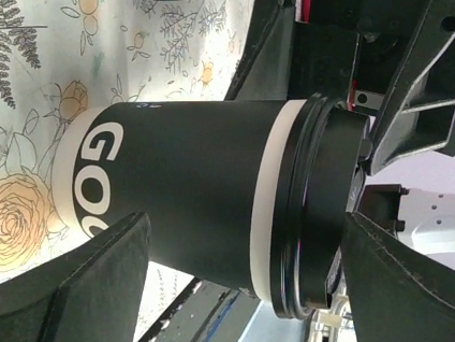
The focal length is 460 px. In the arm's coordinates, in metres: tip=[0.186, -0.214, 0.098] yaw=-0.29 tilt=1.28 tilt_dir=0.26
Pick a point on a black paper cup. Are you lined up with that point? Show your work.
Black paper cup: at (238, 173)
Where the gripper would land if lowered straight down: (245, 215)
Offset right in the picture ≈ 0.008 m
Offset up in the picture ≈ 0.011 m
Picture right, in the arm's axes = (cos(yaw), sin(yaw)) = (cos(-0.29), sin(-0.29)) = (0.958, -0.286)
Picture up, in the arm's axes = (-sin(yaw), cos(yaw)) = (0.286, 0.958)
Move = offset right * picture right + offset up * picture up = 0.008 * (0.958, -0.286) + 0.011 * (0.286, 0.958) = (0.011, 0.008) m
Goal = tip + move = (0.186, -0.214) + (0.011, 0.008) = (0.197, -0.206) m
Distance to move = sqrt(0.011^2 + 0.008^2) = 0.014 m
Lined up (within 0.02 m)? 0.014 < 0.02, so yes
